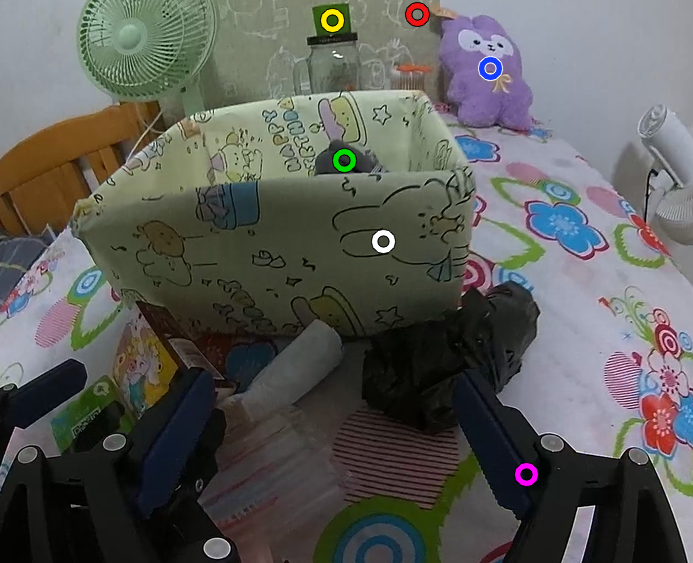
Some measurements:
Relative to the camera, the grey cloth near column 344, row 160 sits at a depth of twenty-three centimetres.
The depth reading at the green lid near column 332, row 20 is thirty-six centimetres.
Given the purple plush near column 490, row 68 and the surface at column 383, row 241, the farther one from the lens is the purple plush near column 490, row 68.
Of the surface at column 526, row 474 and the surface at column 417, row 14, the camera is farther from the surface at column 417, row 14.
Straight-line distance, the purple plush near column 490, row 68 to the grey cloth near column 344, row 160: thirty-five centimetres.
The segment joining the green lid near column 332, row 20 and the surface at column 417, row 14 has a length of nineteen centimetres.
